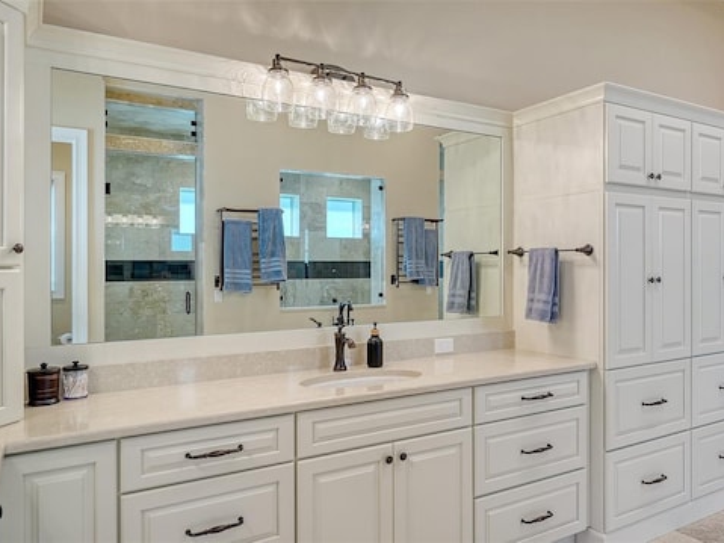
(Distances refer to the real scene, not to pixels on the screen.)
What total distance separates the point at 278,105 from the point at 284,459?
4.88 feet

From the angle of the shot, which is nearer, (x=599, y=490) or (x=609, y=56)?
(x=599, y=490)

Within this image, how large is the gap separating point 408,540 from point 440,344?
1.03m

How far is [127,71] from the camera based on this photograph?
2310 mm

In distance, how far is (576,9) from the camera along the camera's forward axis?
3.47m

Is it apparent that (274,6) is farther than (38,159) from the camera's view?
Yes

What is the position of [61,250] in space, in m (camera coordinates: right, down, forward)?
(-1.09, -0.08, 2.20)

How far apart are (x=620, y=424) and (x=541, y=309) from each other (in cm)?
66

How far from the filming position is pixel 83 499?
1700 mm

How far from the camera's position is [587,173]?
2.75m

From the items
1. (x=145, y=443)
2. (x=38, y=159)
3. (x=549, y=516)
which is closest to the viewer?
(x=145, y=443)

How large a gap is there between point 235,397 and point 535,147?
203 centimetres

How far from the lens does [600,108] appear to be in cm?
268

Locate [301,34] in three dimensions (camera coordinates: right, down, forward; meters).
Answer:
(-0.27, -1.09, 2.69)

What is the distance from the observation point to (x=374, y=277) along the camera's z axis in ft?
9.36

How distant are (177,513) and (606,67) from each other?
11.3 ft

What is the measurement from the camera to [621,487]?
2.72m

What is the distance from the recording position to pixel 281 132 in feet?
8.64

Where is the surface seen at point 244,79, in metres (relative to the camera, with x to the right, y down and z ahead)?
(-0.50, -0.82, 2.53)

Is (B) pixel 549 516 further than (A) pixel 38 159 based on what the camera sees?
Yes

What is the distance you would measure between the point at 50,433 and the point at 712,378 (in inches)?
122

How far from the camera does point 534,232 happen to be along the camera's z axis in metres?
3.07

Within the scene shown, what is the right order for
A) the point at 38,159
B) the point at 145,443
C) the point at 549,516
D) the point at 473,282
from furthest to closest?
the point at 473,282 → the point at 549,516 → the point at 38,159 → the point at 145,443
